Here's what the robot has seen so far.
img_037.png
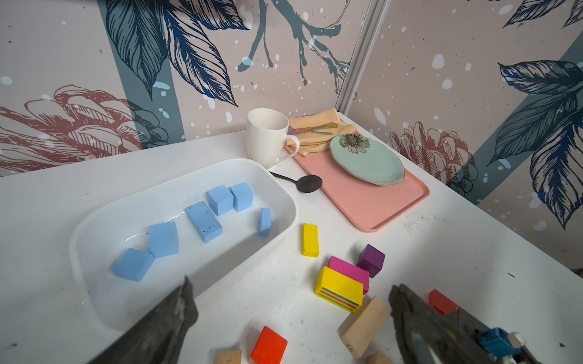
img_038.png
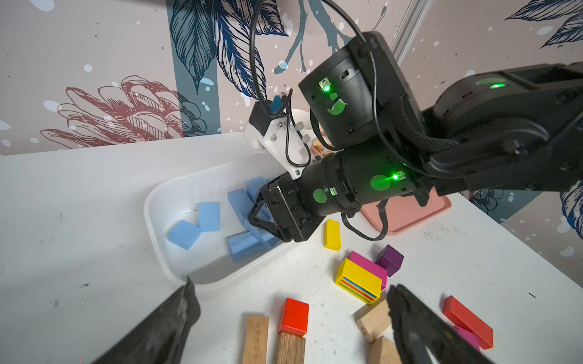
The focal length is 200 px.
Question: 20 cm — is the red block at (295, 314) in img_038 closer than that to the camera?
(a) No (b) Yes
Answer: a

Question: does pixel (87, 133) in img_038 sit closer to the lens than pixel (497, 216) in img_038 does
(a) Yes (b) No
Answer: a

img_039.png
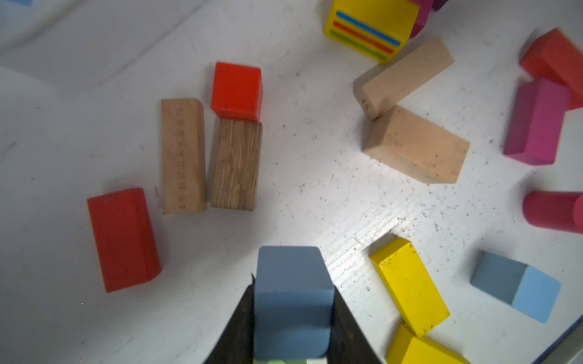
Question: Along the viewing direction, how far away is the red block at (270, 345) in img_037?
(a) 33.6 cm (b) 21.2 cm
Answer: b

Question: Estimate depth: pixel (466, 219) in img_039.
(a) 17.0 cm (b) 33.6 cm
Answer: a

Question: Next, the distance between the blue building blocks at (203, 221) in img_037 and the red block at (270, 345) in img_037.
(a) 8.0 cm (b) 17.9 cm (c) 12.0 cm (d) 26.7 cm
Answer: b

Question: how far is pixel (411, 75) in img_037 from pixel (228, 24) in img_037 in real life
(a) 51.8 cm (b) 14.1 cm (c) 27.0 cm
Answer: a

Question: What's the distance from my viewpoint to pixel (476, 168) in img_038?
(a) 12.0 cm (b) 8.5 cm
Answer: a

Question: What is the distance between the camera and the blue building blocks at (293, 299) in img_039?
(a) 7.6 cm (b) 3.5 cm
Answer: a

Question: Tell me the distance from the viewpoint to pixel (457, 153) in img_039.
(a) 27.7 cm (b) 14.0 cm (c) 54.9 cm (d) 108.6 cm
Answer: b

